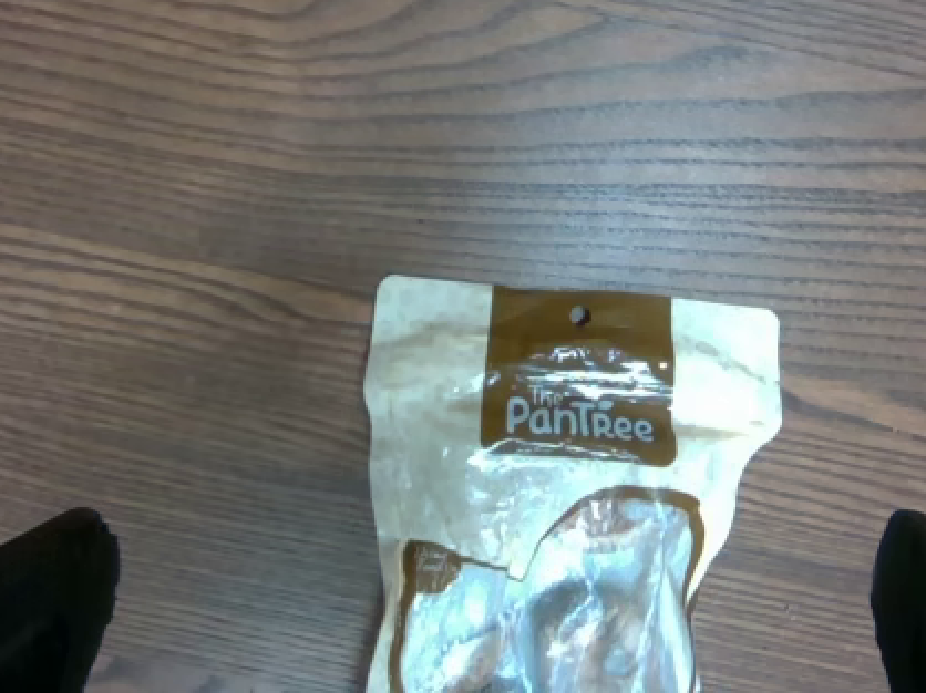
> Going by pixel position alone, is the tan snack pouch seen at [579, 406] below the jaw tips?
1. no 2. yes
1. no
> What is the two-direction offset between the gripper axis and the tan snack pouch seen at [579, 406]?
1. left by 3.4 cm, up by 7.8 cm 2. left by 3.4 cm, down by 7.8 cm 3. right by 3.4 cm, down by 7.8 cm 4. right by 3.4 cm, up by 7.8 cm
3. right by 3.4 cm, down by 7.8 cm
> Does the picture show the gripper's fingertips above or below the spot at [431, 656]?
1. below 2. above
2. above
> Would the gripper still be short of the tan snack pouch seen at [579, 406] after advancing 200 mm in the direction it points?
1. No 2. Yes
1. No
